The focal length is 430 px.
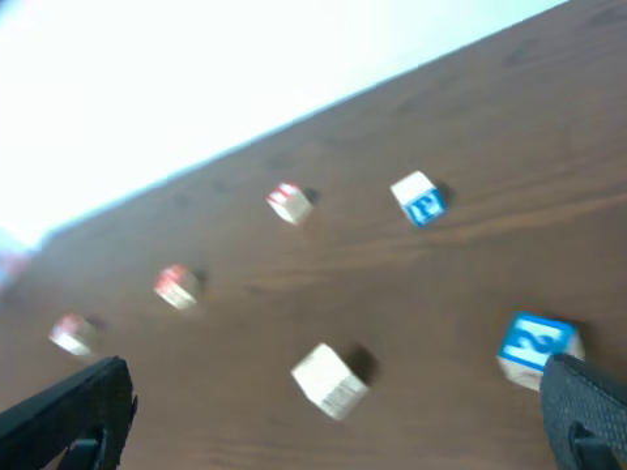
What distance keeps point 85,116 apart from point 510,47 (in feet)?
2.305

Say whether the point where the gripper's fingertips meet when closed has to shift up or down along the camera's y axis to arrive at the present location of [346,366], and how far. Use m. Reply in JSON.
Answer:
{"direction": "down", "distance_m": 0.053}

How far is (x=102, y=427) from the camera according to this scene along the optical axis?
0.088 metres

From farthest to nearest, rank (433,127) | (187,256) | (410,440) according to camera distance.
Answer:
(187,256) > (433,127) > (410,440)

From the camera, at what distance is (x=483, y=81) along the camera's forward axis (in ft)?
1.512

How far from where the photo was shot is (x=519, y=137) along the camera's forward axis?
0.372m

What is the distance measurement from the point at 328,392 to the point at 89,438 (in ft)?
0.664

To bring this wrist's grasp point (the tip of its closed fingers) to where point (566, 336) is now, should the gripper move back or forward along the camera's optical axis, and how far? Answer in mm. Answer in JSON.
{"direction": "forward", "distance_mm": 114}

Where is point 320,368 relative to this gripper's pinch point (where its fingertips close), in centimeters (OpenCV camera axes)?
(0.1, 5.5, 18.7)

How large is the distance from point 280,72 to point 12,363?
571 mm

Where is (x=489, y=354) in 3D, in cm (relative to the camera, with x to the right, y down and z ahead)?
(10.9, 7.4, 25.7)

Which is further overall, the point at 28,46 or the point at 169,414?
the point at 28,46

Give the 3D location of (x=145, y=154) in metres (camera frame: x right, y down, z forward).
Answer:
(-0.315, -0.151, 0.809)

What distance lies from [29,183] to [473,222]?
0.961 m

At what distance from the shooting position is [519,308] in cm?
26.6

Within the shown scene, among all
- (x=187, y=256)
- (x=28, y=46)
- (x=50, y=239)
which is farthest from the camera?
(x=50, y=239)

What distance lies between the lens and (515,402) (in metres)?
0.231

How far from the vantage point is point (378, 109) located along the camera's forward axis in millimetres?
548

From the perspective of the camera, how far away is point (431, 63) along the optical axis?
0.555 meters

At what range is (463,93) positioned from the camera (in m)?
0.467

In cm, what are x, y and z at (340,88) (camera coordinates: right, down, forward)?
(4.1, -22.2, 63.8)

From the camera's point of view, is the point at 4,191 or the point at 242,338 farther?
the point at 4,191

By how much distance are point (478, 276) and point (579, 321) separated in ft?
0.237

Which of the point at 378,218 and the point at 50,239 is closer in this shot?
the point at 378,218

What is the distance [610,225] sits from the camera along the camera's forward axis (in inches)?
10.62

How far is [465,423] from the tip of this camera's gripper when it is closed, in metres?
0.181

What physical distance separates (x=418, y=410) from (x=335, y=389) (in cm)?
5.4
